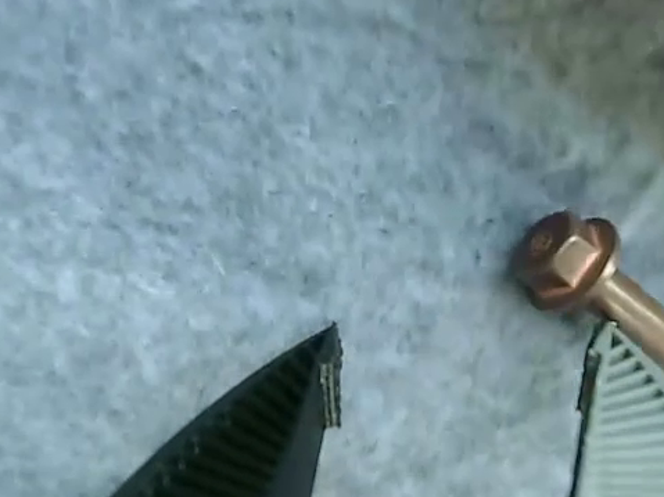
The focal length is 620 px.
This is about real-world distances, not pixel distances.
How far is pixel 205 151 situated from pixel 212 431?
5.0 centimetres

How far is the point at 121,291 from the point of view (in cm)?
12.6

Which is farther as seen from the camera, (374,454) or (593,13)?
(374,454)

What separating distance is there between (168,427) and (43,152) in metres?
0.060

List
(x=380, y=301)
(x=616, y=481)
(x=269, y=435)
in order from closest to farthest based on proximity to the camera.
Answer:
(x=616, y=481) → (x=269, y=435) → (x=380, y=301)

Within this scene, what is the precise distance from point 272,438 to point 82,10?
7.9cm

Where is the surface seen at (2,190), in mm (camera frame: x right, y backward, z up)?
(-61, -121, 11)

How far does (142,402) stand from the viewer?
13.3 cm

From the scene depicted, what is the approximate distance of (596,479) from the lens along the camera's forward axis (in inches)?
3.14

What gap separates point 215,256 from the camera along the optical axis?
12.3cm

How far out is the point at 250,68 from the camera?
0.368 ft

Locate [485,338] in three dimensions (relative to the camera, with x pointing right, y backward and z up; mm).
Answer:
(32, -126, -18)

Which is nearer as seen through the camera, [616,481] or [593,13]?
[616,481]

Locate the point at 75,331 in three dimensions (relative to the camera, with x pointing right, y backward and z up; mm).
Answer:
(-51, -129, -17)

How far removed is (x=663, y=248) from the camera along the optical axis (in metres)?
0.119

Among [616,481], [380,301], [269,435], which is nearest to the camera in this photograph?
[616,481]

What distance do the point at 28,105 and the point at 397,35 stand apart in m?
0.066

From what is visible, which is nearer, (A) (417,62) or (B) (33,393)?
(A) (417,62)

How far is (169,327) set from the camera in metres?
0.128

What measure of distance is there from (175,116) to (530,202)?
68 mm

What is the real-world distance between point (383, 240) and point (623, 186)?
0.153 feet

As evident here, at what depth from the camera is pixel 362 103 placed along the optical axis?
0.113m

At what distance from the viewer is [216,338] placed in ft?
0.421
